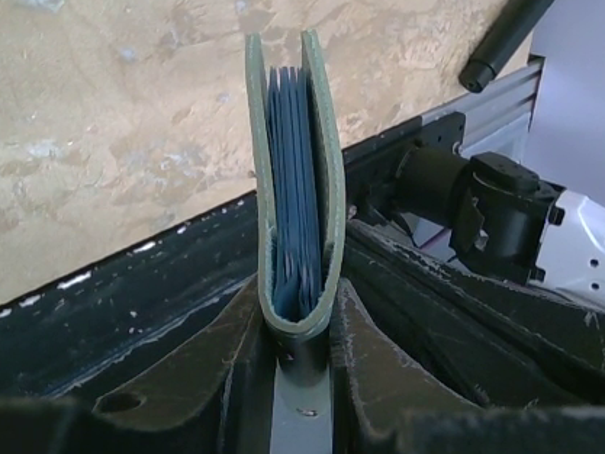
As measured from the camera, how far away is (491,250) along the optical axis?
0.418m

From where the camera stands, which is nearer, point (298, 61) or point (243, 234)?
point (298, 61)

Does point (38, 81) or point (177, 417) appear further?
point (38, 81)

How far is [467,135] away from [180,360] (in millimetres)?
554

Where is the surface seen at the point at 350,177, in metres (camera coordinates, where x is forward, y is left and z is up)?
(0.450, -0.038, 0.040)

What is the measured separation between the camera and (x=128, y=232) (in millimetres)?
325

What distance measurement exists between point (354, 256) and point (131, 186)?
0.622 ft

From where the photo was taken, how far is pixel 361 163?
457 millimetres

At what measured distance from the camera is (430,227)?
0.545 metres

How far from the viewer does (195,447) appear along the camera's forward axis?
0.171 ft

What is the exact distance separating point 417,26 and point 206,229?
9.69 inches

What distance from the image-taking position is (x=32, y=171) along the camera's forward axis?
27.0cm

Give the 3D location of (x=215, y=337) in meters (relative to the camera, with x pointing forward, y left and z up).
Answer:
(0.100, 0.015, -0.019)

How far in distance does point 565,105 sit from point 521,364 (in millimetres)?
639

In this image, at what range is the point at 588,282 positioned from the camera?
0.386 meters

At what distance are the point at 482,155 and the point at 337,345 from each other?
1.287ft

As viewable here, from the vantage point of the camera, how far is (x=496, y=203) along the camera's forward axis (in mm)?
409

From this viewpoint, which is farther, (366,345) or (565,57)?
(565,57)

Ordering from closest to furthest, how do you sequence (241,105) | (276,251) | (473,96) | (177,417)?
(177,417)
(276,251)
(241,105)
(473,96)

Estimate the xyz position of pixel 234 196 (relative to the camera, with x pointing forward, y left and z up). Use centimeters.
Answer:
(37.6, 4.5, 2.0)

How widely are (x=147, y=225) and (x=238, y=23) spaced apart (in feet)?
0.420

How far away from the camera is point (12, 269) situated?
0.282 m

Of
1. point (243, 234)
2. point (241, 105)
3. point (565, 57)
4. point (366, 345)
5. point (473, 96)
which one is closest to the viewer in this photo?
point (366, 345)
